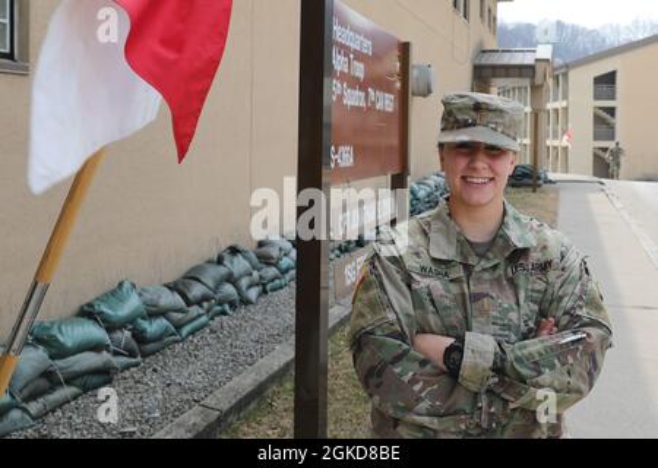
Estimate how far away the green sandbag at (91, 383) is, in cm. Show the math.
Edges: (74, 386), (112, 374)
True span ≈ 23.2 cm
Span in the image = √((112 - 74)² + (386 - 374)²) = 40 px
Focal length ≈ 740 px
Depth = focal length × true span / span in the image = 740 × 23.2 / 40 = 429.2 cm
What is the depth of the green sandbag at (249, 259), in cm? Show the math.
Edges: (237, 244), (260, 269)
True span ≈ 31.5 cm
Span in the image = √((260 - 237)² + (269 - 244)²) = 34 px
Depth = focal length × true span / span in the image = 740 × 31.5 / 34 = 685.6 cm
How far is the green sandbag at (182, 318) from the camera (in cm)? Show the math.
Edges: (170, 322), (199, 307)
True span ≈ 23.9 cm
Span in the image = √((199 - 170)² + (322 - 307)²) = 33 px
Depth = focal length × true span / span in the image = 740 × 23.9 / 33 = 535.9 cm
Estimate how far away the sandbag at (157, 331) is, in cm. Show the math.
Edges: (133, 335), (173, 326)
True span ≈ 27.3 cm
Span in the image = √((173 - 133)² + (335 - 326)²) = 41 px
Depth = focal length × true span / span in the image = 740 × 27.3 / 41 = 492.7 cm
